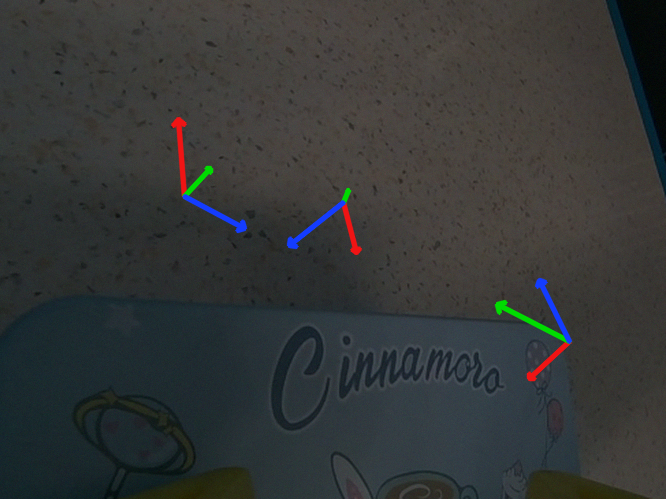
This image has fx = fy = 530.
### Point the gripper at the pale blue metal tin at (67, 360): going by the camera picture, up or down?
up

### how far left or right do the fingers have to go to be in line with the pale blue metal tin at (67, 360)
2.0 inches left

